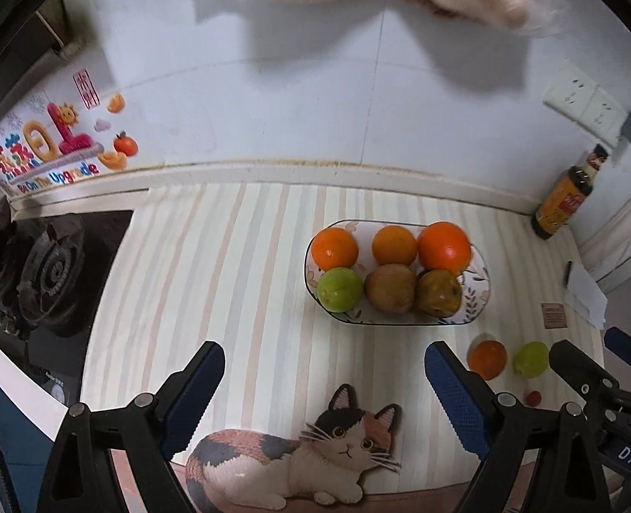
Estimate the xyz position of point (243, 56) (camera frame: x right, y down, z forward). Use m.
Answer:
(-0.095, -0.260, 0.270)

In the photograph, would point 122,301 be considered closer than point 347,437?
No

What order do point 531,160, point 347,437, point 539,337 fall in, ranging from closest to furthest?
point 347,437, point 539,337, point 531,160

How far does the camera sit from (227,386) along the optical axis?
0.995 ft

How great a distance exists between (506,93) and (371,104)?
20.6cm

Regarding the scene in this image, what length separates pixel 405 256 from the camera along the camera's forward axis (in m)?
0.340

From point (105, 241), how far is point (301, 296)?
1.331 feet

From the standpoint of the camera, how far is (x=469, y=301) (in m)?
0.343

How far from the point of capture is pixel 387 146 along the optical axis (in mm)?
393

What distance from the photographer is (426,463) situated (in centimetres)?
24.6

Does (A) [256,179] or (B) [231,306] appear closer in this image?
(B) [231,306]

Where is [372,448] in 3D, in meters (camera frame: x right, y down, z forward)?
(0.068, 0.233, 0.263)

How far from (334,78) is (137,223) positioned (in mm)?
423

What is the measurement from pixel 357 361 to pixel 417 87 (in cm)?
37.1

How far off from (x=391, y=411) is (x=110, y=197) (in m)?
0.672

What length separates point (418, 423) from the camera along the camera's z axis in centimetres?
27.6

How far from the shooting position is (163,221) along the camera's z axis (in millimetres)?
433

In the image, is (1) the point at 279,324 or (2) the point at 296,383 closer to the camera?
(2) the point at 296,383

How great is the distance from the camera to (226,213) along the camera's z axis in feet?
1.434

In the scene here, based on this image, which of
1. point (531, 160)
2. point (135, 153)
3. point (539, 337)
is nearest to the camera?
point (539, 337)

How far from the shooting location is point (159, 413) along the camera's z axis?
6.1 cm

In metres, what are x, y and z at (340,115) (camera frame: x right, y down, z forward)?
(0.035, -0.204, 0.353)

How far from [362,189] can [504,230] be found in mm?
288
